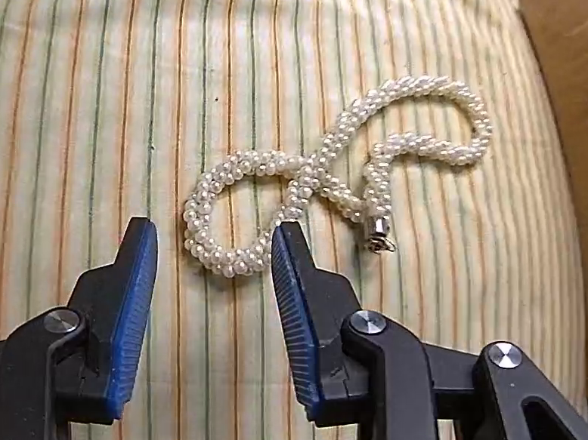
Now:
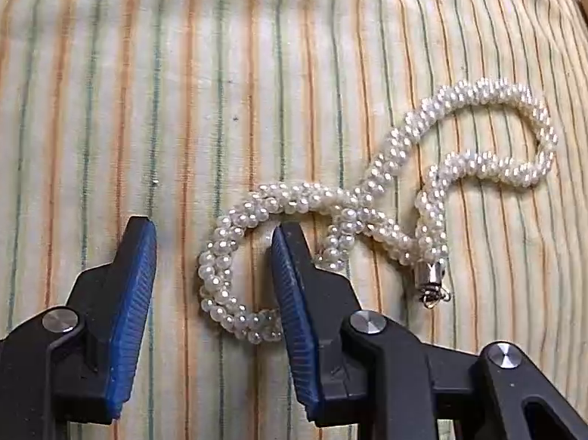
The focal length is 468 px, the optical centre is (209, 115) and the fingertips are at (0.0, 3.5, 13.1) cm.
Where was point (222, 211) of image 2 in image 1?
[205, 171]
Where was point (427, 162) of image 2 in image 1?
[373, 140]
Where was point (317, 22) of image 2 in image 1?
[283, 24]
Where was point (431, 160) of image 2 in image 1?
[377, 138]
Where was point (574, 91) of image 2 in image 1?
[510, 88]
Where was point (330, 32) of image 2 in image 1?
[294, 33]
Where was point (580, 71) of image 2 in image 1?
[516, 71]
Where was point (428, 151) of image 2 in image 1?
[374, 131]
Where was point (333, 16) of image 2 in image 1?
[297, 20]
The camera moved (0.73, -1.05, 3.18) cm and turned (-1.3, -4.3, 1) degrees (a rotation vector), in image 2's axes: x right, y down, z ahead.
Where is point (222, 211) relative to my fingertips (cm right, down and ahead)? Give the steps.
In image 1: (205, 171)
Lens distortion: small
With the camera's turn undone = (205, 171) rotated by (1.3, 4.3, -1) degrees = (241, 160)
Shift in y = 160 − 211 = -51 px
Pixels from centre = 160 − 115 = 45 px
Depth = (focal length × move down − pixels from centre × move ahead) / shift = (468 × (-1.05) − 45 × 3.18) / (-51) = (-491.4 − 143.1) / (-51) = -634.5 / (-51) = 12.4 cm
Right of the camera = (x − centre x) × depth / focal length = (222 − 209) × 12.4 / 468 = 0.3 cm
Down from the camera = (y − centre y) × depth / focal length = (211 − 115) × 12.4 / 468 = 2.5 cm
From the fingertips = (right, down, depth) − fingertips = (0.3, 2.5, 12.4) − (0.0, 3.5, 13.1) = (0.3, -1.0, -0.7) cm
Between the fingers? maybe
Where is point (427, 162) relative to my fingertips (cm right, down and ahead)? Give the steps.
In image 1: (373, 140)
Lens distortion: too large to triangulate
Estimated depth ≈ 13.9 cm
Right of the camera ≈ 7.1 cm
Down from the camera ≈ 1.5 cm
From the fingertips = (right, down, depth) − fingertips = (7.1, 1.5, 13.9) − (0.0, 3.5, 13.1) = (7.1, -2.0, 0.8) cm
Between the fingers? no
